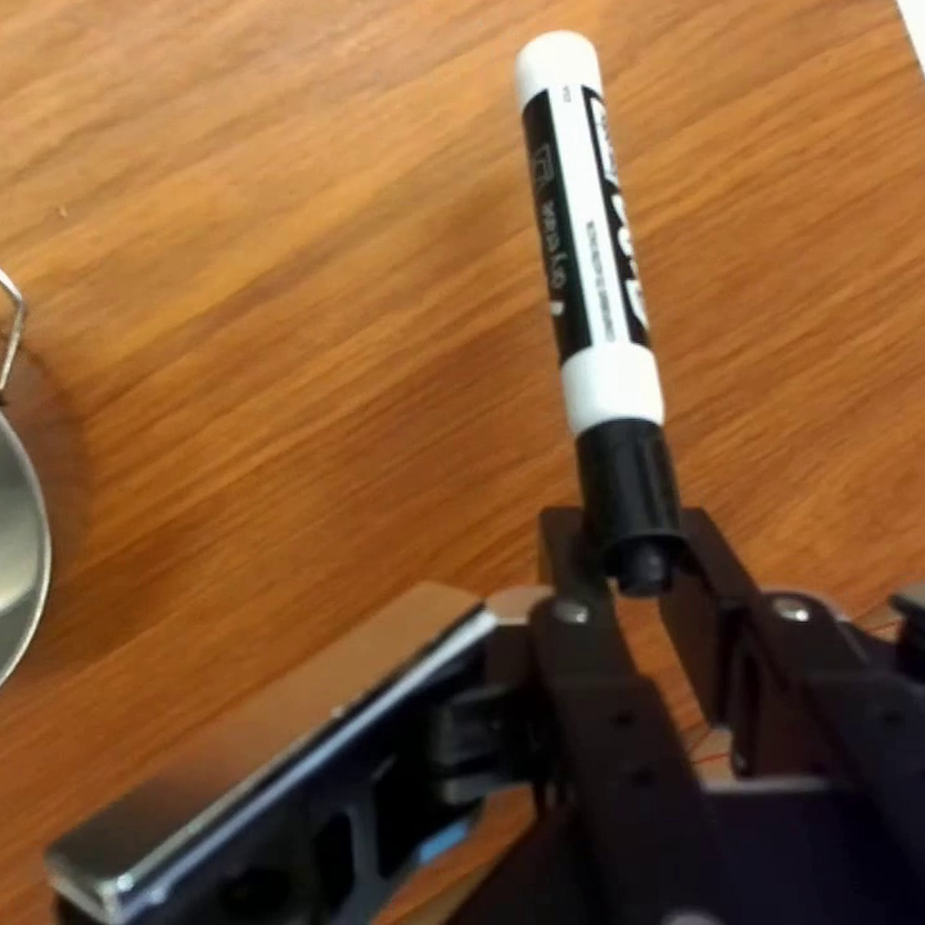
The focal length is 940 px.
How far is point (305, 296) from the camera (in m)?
0.265
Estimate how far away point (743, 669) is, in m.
0.128
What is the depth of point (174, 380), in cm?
26.3
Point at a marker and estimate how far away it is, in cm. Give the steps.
Position in the image: (592, 256)
Edge pixels: (552, 322), (643, 307)
Apparent size = √((643 − 552)² + (322 − 307)²) = 92 px
True size ≈ 1.7 cm
Distance = focal length × true size ÷ apparent size = 940 × 1.7 ÷ 92 = 17.4 cm
